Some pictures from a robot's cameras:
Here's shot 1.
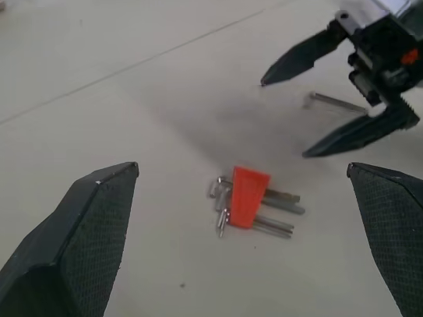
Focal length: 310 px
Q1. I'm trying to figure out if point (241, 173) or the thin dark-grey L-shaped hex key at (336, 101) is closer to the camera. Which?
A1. Point (241, 173)

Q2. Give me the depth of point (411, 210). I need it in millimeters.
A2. Approximately 70 millimeters

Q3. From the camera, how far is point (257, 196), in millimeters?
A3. Approximately 227 millimeters

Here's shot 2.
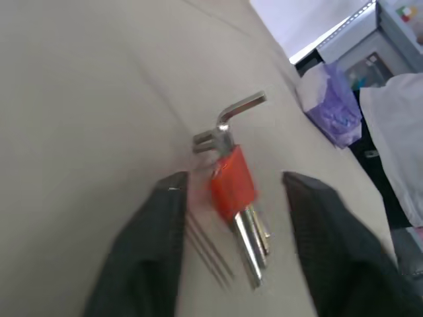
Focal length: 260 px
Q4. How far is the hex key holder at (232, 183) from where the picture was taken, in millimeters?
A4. Approximately 115 millimeters

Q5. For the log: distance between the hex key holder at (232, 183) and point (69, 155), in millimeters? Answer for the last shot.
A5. Approximately 65 millimeters

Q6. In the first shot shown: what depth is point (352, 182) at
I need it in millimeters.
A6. Approximately 100 millimeters

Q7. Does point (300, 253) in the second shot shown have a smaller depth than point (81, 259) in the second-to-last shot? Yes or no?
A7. No

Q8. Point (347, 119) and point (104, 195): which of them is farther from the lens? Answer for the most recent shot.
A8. Point (347, 119)

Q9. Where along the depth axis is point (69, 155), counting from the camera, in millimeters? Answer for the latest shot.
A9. Approximately 78 millimeters

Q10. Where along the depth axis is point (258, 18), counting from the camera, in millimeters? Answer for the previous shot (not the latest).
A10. Approximately 438 millimeters

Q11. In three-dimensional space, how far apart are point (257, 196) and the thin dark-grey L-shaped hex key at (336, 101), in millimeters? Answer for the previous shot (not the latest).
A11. Approximately 159 millimeters

